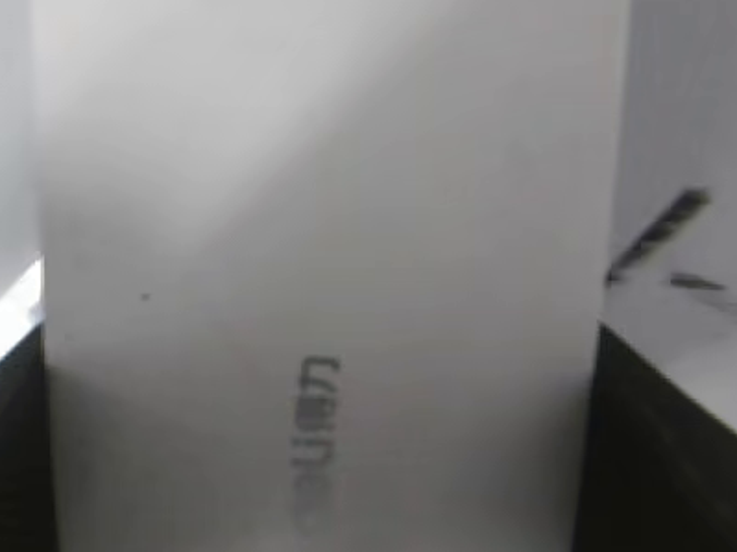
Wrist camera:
* **far object the spot at pixel (218, 176) vs the spot at pixel (719, 384):** The spot at pixel (719, 384)
* **the spot at pixel (96, 370) camera depth:** 3.9 in
* **camera-to-eraser at (316, 150) distance:** 3.6 in
* **the spot at pixel (507, 403) range from camera:** 4.0 in
* **Euclidean the eraser at (316, 150)–the spot at pixel (172, 540):** 1.9 in
* **the spot at pixel (518, 170) camera depth:** 3.7 in
* **the spot at pixel (172, 540) camera range:** 4.1 in
* **the spot at pixel (120, 412) depth:** 4.0 in
